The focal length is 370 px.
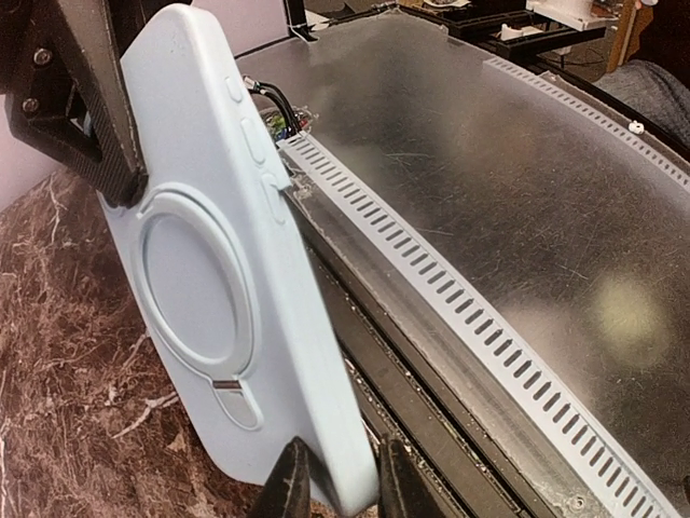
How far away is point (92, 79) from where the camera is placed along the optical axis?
3.18 inches

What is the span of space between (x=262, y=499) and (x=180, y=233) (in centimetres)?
6.8

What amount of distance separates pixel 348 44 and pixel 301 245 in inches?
24.87

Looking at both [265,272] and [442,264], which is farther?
[442,264]

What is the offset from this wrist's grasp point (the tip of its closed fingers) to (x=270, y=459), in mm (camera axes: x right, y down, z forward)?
(-22, 5, 5)

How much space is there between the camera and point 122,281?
1.071 feet

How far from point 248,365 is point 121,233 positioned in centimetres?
6.3

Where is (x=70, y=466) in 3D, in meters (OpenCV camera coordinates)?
(-0.220, 0.171, 0.218)

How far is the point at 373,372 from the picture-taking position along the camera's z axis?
0.249 metres

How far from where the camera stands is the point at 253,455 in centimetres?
10.3

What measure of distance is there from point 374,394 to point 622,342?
202 mm

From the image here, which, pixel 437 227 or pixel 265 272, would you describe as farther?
pixel 437 227

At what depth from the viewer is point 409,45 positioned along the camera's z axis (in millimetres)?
559

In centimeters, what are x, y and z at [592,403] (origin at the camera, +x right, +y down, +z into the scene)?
(18.3, 10.2, 20.7)

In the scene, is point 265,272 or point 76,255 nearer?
point 265,272

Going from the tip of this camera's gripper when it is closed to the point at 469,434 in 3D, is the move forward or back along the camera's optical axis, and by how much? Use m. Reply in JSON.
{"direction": "forward", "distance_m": 0.122}

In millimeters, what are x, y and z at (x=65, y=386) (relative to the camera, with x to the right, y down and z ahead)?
(-248, 116, 262)

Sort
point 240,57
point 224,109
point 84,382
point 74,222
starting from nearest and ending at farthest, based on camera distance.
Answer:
point 224,109 → point 84,382 → point 74,222 → point 240,57

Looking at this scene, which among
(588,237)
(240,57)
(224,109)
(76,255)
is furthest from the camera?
(240,57)

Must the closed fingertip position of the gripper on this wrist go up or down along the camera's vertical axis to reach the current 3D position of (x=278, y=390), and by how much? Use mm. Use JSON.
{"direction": "up", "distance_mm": 23}

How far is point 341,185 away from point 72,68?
11.61 inches

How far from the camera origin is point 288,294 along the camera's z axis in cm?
7.9

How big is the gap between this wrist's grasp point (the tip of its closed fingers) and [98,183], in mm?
107

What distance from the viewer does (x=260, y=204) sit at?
0.254ft

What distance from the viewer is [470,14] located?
243.0cm

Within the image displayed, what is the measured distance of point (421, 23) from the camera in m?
0.632

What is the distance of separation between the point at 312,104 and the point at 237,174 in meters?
0.434
